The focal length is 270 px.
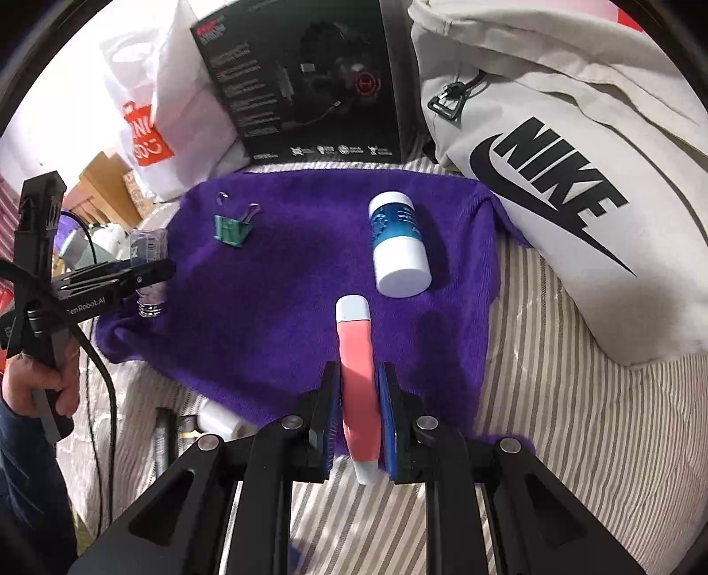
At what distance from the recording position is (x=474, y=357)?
0.441 ft

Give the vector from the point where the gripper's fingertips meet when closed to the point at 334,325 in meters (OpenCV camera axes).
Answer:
(-0.019, -0.019, 0.061)

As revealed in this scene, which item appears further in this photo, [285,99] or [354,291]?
[285,99]

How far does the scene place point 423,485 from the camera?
5.26 inches

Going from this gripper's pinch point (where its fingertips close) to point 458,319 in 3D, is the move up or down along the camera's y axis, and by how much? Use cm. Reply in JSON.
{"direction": "up", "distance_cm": 2.5}

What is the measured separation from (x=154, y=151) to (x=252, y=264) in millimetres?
230

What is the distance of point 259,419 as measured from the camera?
13.6 centimetres

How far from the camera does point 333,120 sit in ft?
0.796

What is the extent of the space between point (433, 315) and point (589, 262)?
11.3 cm

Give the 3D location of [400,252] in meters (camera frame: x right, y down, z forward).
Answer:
(0.026, -0.031, 0.168)

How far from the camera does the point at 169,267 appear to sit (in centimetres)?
19.2

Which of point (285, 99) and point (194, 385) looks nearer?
point (194, 385)

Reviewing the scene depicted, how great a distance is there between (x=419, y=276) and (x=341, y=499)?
0.152 meters

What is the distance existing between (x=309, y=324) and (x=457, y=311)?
4.09 inches

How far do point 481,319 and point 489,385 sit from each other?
0.161 ft

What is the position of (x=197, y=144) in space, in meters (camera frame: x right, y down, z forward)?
(-0.210, -0.203, 0.263)

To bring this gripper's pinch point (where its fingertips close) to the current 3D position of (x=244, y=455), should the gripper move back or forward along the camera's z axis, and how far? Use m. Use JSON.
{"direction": "back", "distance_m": 0.066}

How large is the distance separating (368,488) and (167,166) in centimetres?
41.8

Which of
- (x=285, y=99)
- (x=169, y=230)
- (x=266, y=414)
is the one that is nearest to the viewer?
(x=266, y=414)

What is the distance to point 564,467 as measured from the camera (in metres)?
0.115

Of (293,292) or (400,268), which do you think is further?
(293,292)

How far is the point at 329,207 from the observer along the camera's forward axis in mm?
244

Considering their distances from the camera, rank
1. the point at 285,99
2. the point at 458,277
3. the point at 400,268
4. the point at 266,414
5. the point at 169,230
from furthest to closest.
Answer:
the point at 169,230, the point at 285,99, the point at 458,277, the point at 400,268, the point at 266,414

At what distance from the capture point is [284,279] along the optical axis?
21.9 cm

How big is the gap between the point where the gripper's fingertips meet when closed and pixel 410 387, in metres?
0.047

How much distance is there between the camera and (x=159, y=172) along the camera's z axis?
0.903 ft

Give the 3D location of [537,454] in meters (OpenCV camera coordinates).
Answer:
(0.113, 0.098, 0.126)
